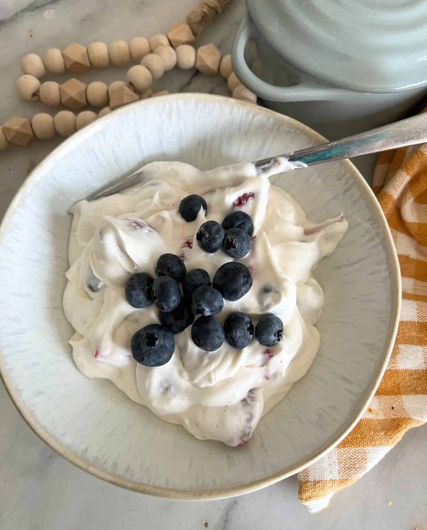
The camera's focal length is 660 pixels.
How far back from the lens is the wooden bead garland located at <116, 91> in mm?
368 mm

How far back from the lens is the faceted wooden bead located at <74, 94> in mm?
374 mm

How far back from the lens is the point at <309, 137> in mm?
324 mm

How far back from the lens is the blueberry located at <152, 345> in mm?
277 mm

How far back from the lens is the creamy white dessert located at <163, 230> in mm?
309 mm

